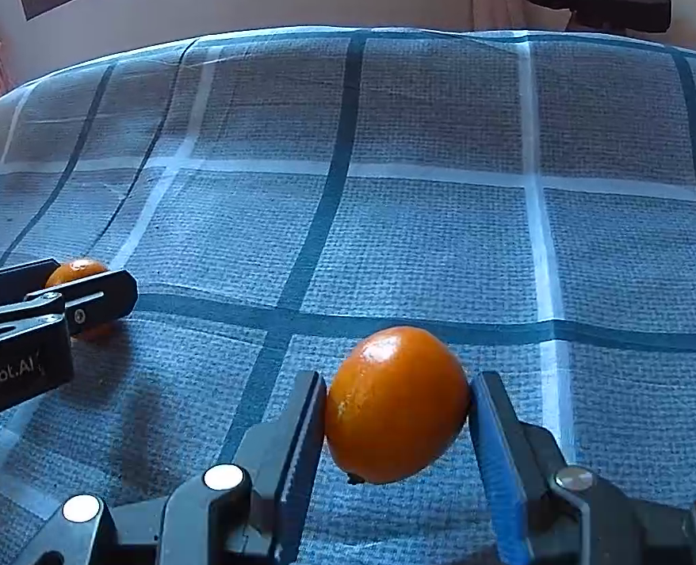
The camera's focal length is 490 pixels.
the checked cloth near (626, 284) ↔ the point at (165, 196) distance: 0.243 m
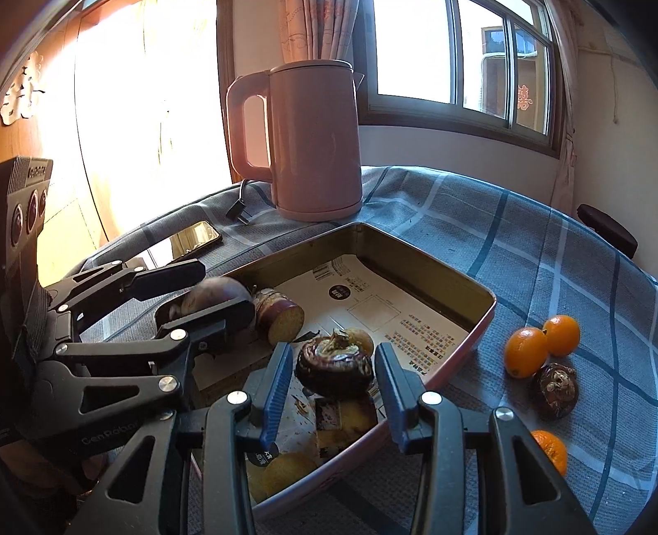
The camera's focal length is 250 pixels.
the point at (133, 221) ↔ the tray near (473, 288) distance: 1.495 m
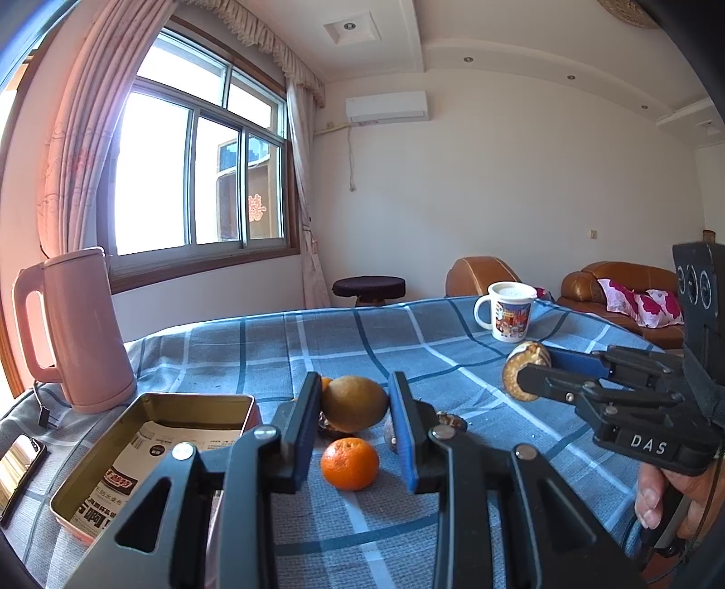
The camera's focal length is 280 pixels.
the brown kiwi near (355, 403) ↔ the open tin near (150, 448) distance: 0.265 m
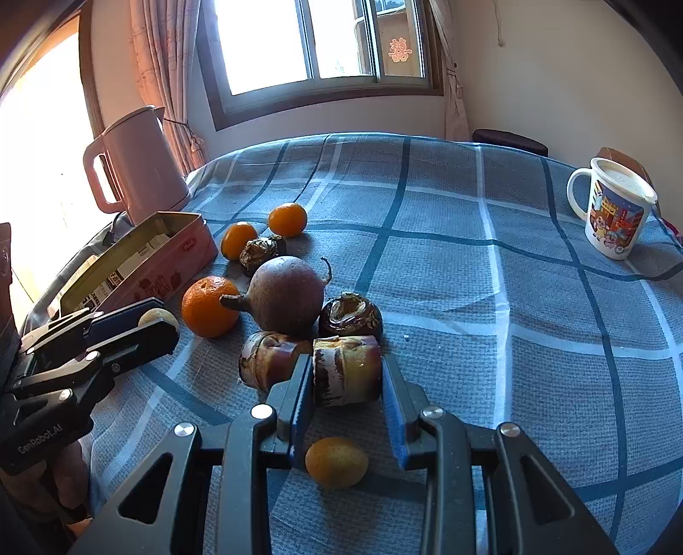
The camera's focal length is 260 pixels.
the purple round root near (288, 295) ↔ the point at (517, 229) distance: 0.246 m
